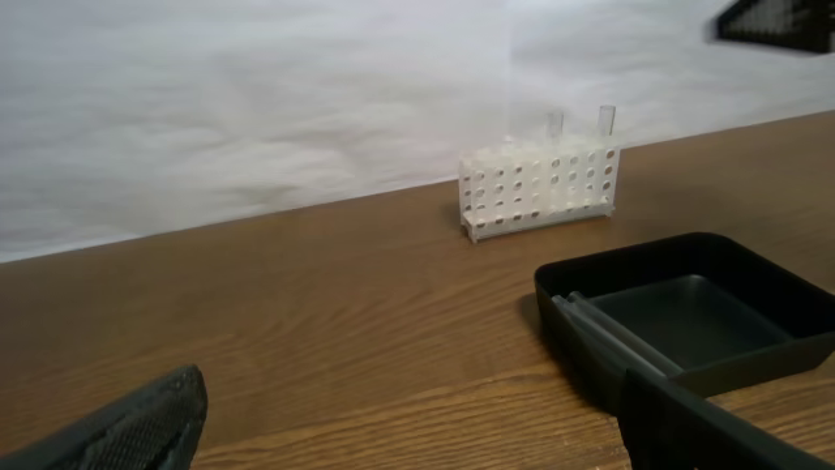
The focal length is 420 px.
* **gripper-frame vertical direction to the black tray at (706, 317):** down
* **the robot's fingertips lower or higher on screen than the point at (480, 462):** higher
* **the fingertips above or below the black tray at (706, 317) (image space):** below
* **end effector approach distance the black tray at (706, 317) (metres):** 0.223
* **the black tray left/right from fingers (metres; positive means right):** 0.231
